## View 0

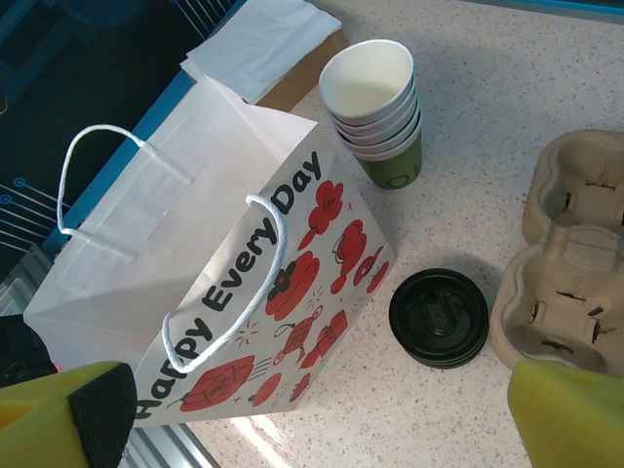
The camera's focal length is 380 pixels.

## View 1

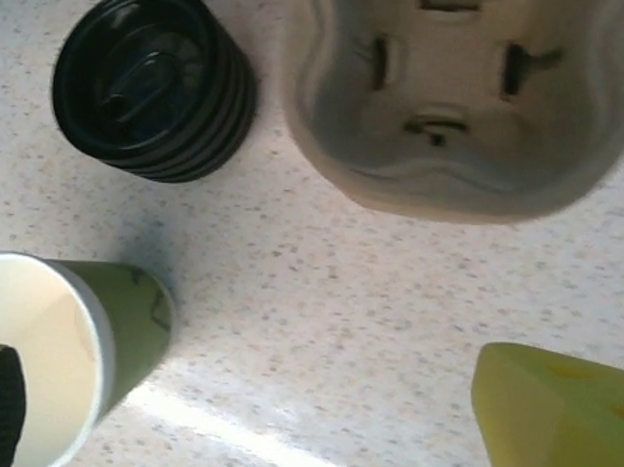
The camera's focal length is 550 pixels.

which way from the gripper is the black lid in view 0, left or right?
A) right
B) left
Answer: A) right
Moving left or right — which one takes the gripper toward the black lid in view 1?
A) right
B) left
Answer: B) left
